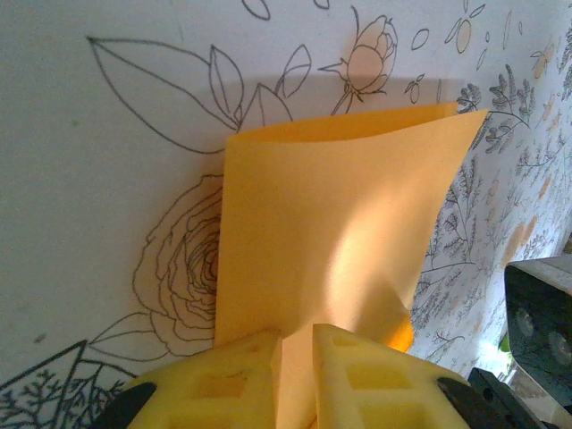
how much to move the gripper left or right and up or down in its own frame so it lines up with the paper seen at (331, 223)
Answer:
right by 0.9 centimetres, up by 3.2 centimetres
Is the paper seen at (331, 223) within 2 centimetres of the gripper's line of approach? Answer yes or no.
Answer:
no
